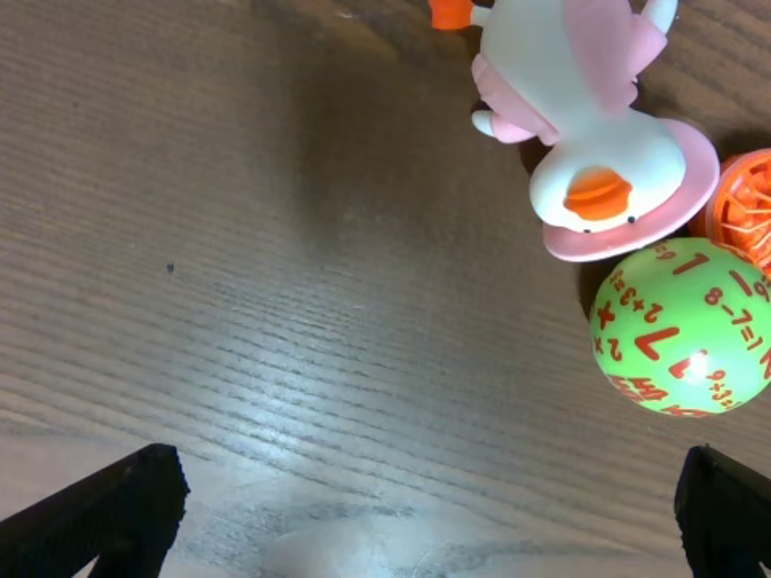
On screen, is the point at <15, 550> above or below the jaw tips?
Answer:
In the frame, the point at <15, 550> is below the jaw tips.
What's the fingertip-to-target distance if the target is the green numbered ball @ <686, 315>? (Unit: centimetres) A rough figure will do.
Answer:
It's 11cm.
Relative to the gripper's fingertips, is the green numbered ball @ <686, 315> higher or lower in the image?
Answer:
The green numbered ball @ <686, 315> is higher in the image.
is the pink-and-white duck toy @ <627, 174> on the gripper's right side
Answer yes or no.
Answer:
yes
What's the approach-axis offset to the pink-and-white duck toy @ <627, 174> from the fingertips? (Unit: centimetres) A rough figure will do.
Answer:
10cm along the approach axis.
